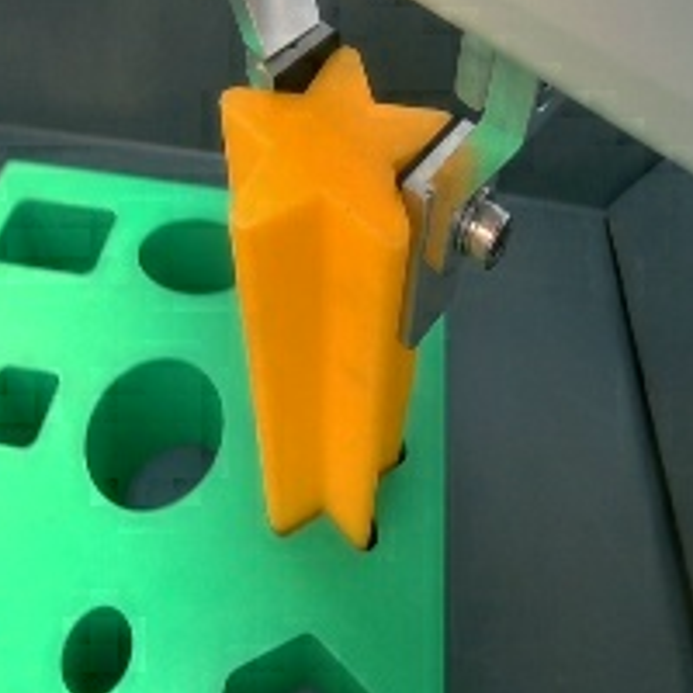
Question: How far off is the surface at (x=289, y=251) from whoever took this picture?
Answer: 117 mm.

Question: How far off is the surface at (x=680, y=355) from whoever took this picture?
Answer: 291 mm.

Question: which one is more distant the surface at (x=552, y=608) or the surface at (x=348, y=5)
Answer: The surface at (x=348, y=5).

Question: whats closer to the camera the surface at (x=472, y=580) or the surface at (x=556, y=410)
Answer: The surface at (x=472, y=580).

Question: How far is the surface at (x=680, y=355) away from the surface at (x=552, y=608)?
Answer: 130 mm.

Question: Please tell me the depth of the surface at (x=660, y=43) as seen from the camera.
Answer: 66 mm.

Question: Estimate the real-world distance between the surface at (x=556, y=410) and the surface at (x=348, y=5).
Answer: 210 mm.

